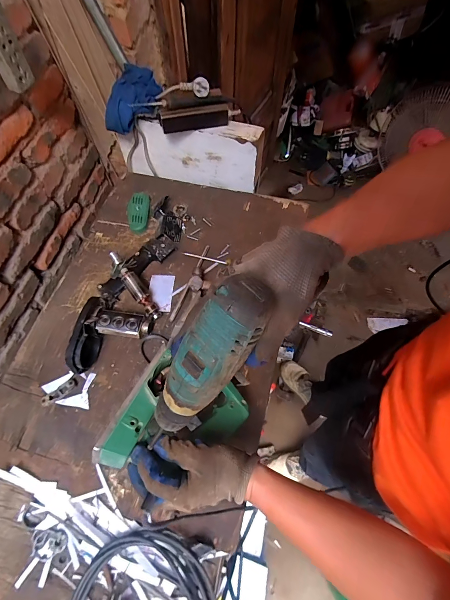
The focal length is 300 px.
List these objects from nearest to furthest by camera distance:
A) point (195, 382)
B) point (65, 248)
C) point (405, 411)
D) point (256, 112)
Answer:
point (195, 382), point (405, 411), point (65, 248), point (256, 112)

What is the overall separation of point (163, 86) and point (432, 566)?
1155mm

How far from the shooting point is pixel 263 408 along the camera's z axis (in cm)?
51.4

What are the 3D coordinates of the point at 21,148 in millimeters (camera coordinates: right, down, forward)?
(-462, -344, 678)

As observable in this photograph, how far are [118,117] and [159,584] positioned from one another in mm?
853

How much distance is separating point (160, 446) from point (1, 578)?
0.33 meters

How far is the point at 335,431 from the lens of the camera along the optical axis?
519mm

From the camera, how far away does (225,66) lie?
947 mm

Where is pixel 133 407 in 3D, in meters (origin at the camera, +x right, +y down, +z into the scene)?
(-0.117, 0.136, 0.380)

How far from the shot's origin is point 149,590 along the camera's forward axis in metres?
0.42

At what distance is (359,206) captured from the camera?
0.829 ft

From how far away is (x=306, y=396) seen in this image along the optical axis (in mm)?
1236

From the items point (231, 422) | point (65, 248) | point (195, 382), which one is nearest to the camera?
point (195, 382)

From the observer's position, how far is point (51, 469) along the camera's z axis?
482mm

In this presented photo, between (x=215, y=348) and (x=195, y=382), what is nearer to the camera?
(x=215, y=348)

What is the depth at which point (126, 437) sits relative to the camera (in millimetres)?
358

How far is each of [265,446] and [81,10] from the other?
1.43 m

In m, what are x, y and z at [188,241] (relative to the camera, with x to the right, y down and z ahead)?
(-0.082, -0.129, 0.664)

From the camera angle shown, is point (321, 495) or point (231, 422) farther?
point (231, 422)

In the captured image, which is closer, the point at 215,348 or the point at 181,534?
the point at 215,348

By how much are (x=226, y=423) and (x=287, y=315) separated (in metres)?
0.24

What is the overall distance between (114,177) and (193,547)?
1.05 m

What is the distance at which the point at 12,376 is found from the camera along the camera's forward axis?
54.9 cm
